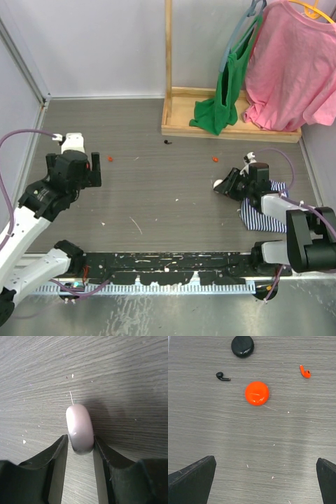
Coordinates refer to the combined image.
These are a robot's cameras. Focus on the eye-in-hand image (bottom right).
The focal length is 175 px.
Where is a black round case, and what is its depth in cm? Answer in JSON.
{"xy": [242, 345], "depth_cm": 35.8}
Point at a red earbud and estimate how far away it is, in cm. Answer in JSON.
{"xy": [304, 373], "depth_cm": 35.1}
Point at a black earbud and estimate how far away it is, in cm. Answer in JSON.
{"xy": [220, 376], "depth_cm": 37.1}
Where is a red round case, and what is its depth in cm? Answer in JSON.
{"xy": [257, 393], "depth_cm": 34.6}
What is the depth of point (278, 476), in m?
0.349
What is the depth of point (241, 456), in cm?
36.0
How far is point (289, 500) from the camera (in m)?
0.343
